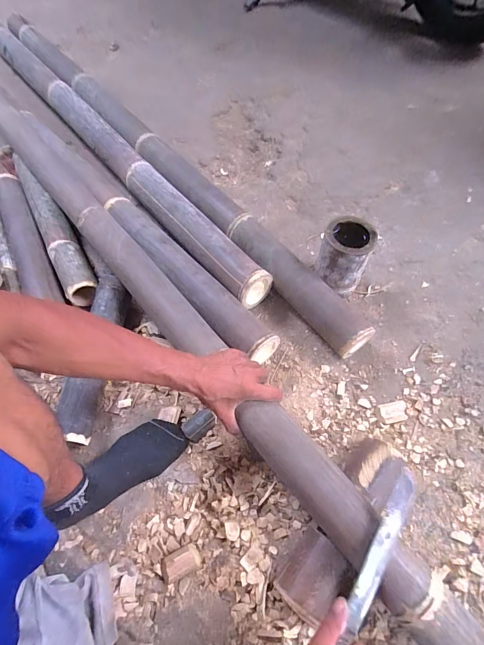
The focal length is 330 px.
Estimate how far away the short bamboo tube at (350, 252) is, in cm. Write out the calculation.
Endpoints: (362, 219), (331, 289)
Actual span: about 15.7 cm
Span in the image = sqrt((362 - 331)^2 + (289 - 219)^2) = 77 px
Depth = focal length * actual span / span in the image = 330 * 15.7 / 77 = 67.3 cm
